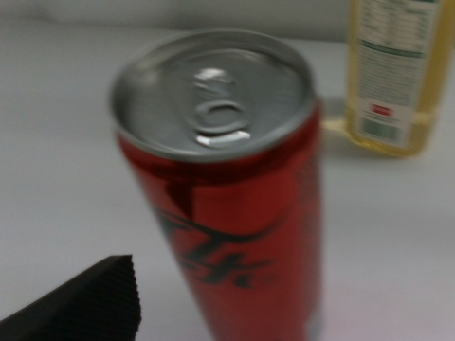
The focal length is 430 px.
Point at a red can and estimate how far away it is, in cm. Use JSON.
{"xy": [216, 107], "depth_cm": 12.8}
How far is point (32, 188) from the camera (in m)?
0.279
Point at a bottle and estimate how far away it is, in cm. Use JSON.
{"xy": [404, 31], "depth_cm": 22.7}
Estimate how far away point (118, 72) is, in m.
0.374
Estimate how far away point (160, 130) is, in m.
0.126
